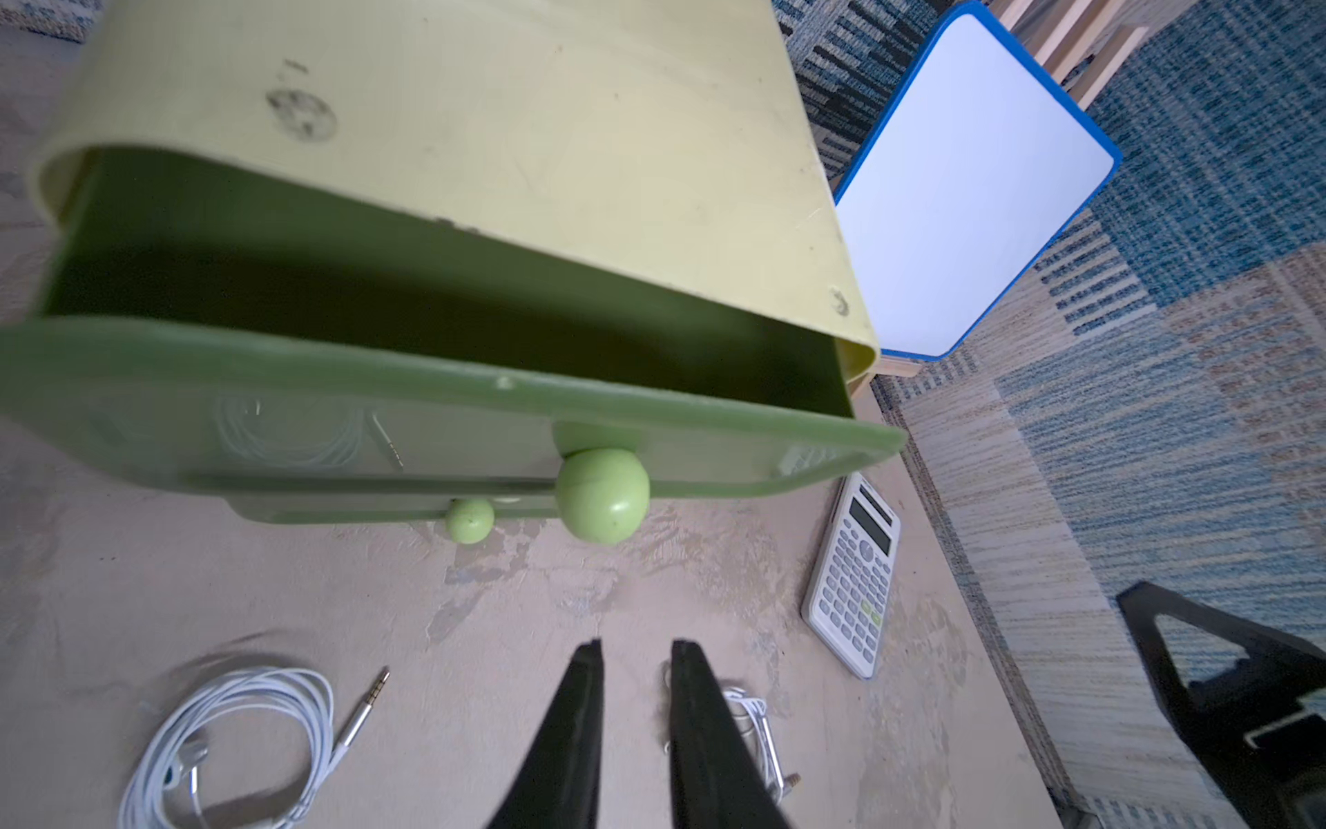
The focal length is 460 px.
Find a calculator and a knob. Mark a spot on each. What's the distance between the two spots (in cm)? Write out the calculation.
Calculator: pixel (854, 574), depth ≈ 41.4 cm
Knob: pixel (603, 494), depth ≈ 11.5 cm
Difference in the image plane ≈ 23.4 cm
Depth difference = 41.4 − 11.5 = 29.9 cm
Distance = √(difference in the image plane² + depth difference²) = √(23.4² + 29.9²) = 38.0 cm
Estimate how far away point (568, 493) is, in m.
0.12
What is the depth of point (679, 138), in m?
0.12
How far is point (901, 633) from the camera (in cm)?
44.0
